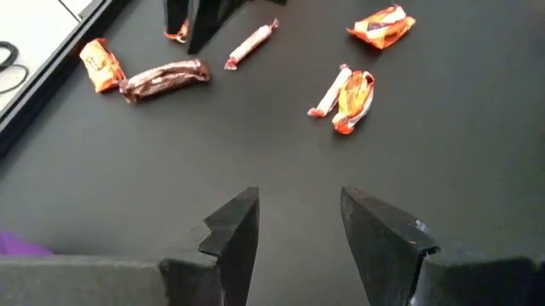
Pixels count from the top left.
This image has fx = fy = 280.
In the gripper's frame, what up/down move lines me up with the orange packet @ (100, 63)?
For the arm to point straight at the orange packet @ (100, 63), its up/down shift in the gripper's frame is 48 millimeters up.
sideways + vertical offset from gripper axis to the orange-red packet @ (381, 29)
The gripper should go 113 millimeters right and 85 millimeters up.
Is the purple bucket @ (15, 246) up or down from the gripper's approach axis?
To aim directly at the purple bucket @ (15, 246), the end effector must shift, in its own frame, down.
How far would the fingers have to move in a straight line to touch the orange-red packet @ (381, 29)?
290 millimeters from the fingertips.
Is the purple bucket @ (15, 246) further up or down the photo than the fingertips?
The purple bucket @ (15, 246) is further down in the photo.
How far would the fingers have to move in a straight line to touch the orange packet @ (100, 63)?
328 millimeters from the fingertips.
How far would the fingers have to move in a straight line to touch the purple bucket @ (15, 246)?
208 millimeters from the fingertips.
